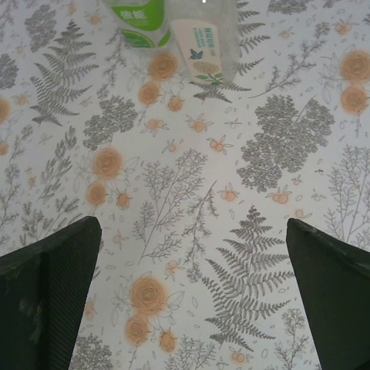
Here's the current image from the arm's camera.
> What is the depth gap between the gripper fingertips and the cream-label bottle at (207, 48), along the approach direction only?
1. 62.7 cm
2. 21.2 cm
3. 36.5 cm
2
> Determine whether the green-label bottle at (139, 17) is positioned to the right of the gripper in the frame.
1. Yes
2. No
2
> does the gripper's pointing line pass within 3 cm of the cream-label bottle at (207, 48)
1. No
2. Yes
2
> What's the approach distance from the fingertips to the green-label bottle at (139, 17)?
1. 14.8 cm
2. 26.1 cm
2
